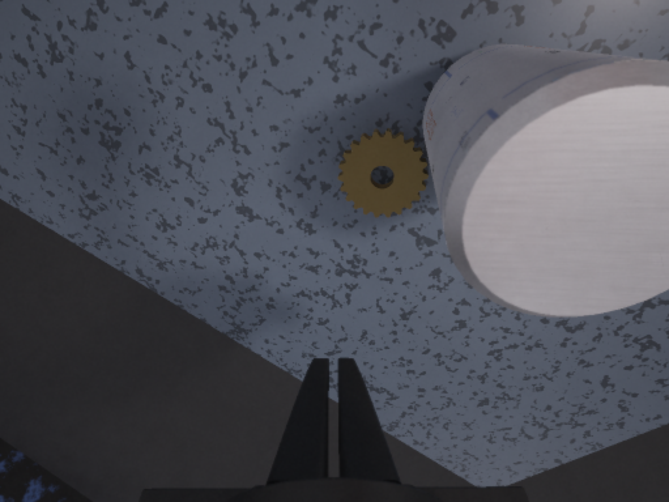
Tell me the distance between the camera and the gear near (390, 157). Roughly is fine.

From the viewpoint of this photo, the gear near (390, 157) is 198 millimeters away.

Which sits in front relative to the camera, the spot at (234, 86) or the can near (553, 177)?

Checking the spot at (234, 86) against the can near (553, 177), the one with less depth is the can near (553, 177).

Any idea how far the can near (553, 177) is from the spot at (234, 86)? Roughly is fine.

The 3D distance between the can near (553, 177) and the spot at (234, 86) comes to 175 millimeters.

